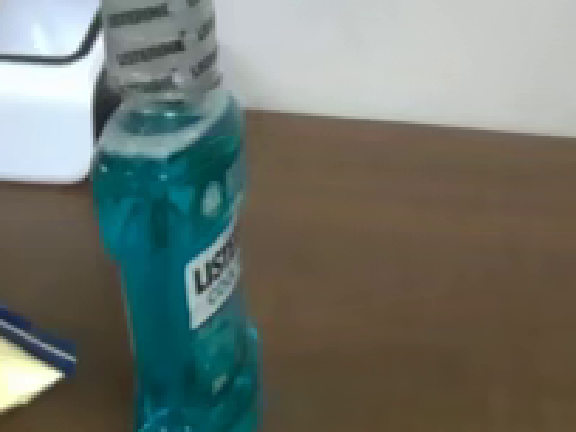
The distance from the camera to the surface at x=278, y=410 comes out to 37.6 cm.
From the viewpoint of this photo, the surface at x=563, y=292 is 44.6 cm away.
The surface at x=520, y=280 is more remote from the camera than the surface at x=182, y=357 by 14.6 cm.
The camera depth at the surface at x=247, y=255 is 48.3 cm.
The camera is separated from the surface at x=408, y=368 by 39.5 cm.
